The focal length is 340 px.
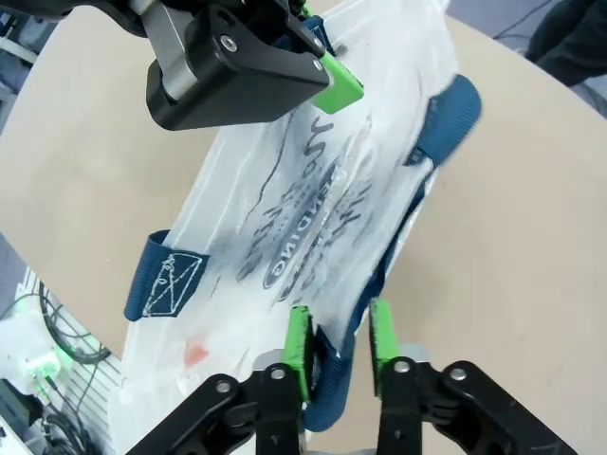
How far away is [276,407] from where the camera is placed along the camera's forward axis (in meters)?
0.08

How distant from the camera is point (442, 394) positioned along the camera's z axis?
3.39 inches

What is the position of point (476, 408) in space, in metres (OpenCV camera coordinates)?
(0.046, 0.047, 0.076)

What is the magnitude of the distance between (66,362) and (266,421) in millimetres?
586

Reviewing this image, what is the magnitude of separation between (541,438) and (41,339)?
2.139 ft

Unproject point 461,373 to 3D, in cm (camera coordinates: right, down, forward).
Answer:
(4.7, 4.1, 8.8)

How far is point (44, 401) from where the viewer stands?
0.44 m

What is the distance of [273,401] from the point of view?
85 mm

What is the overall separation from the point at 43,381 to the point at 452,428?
2.104ft

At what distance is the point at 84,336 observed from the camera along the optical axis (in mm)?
464

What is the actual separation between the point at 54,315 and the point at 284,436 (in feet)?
1.91

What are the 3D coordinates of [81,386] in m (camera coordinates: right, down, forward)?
(-0.392, 0.267, 0.467)

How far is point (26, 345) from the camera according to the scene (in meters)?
0.41

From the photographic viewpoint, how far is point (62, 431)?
461 mm

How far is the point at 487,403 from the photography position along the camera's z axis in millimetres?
75

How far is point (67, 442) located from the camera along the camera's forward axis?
18.27 inches
